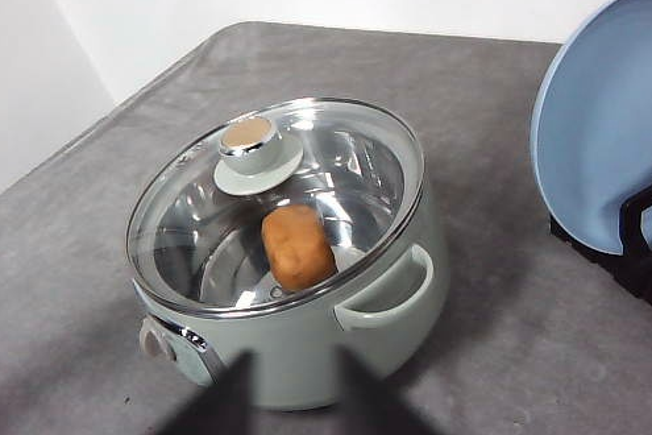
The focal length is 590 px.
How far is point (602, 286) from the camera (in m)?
0.47
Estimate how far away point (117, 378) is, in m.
0.56
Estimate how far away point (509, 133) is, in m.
0.64
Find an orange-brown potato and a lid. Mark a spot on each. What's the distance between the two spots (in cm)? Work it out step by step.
Orange-brown potato: pixel (300, 257), depth ≈ 46.4 cm
Lid: pixel (195, 248), depth ≈ 51.8 cm
Gap across the image ≈ 9.1 cm
Depth gap = 51.8 - 46.4 = 5.4 cm
Total distance = √(gap across the image² + depth gap²) = √(9.1² + 5.4²) = 10.6 cm
